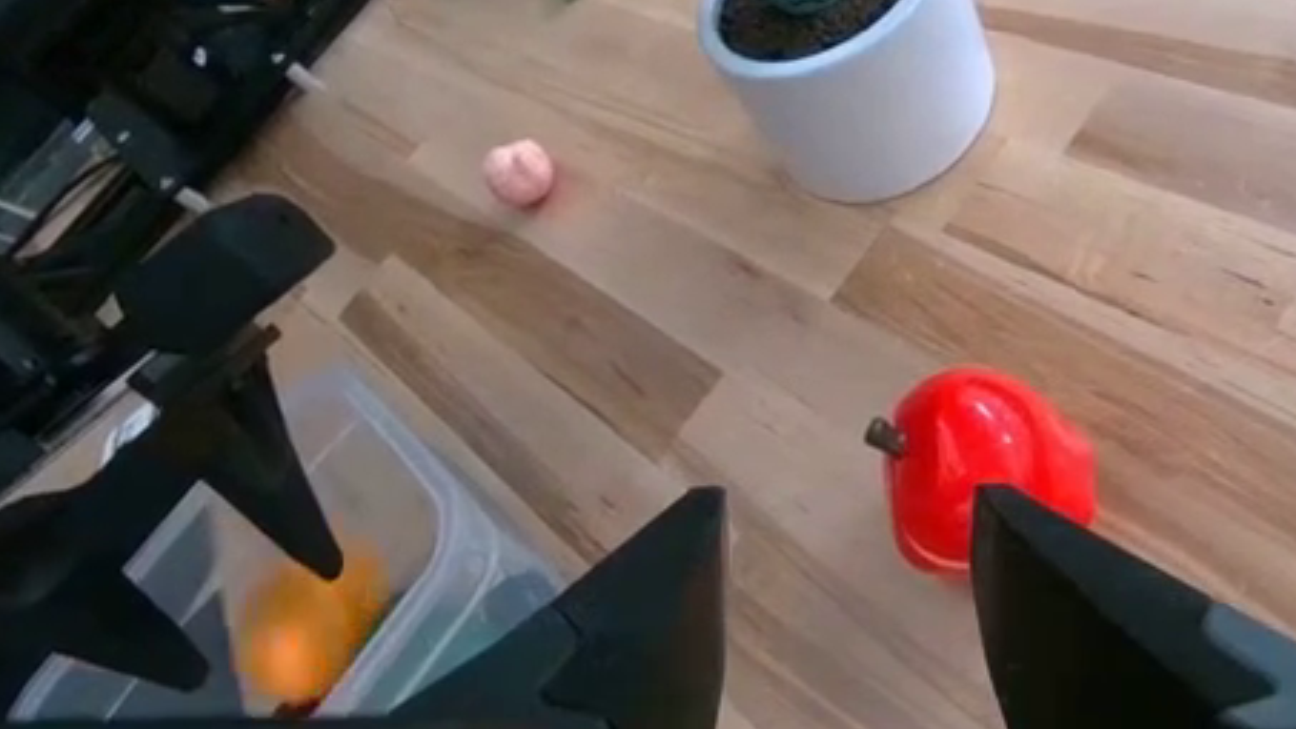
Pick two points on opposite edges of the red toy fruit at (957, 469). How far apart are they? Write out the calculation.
Actual size: about 5.5 cm
Opposite edges: (888, 496), (1073, 426)
Size in pixels = sqrt((1073 - 888)^2 + (496 - 426)^2) = 198 px
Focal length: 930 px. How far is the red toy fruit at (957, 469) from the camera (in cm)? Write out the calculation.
Depth = focal length * actual size / size in pixels = 930 * 5.5 / 198 = 25.8 cm
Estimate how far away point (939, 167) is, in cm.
35.5
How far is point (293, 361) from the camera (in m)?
0.489
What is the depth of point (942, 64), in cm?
32.4
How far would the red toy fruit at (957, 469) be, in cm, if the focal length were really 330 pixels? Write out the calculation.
Depth = focal length * actual size / size in pixels = 330 * 5.5 / 198 = 9.2 cm
